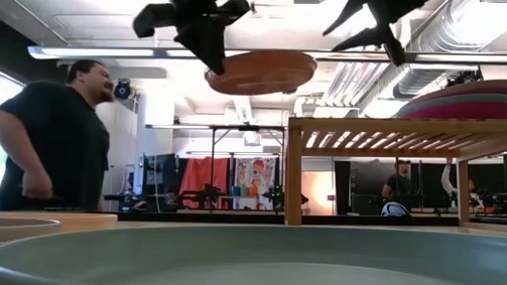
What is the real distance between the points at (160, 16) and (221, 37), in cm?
10.4
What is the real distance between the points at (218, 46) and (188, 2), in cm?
6.7
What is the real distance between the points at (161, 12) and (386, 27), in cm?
33.7
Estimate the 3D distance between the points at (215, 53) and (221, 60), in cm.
1.3
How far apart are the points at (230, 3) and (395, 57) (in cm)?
27.1
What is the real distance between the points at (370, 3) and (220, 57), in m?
0.250
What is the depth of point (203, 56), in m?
0.473
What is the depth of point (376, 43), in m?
0.518
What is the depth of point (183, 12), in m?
0.429
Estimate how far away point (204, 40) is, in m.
0.458
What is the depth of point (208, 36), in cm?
45.1
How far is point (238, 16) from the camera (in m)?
0.525
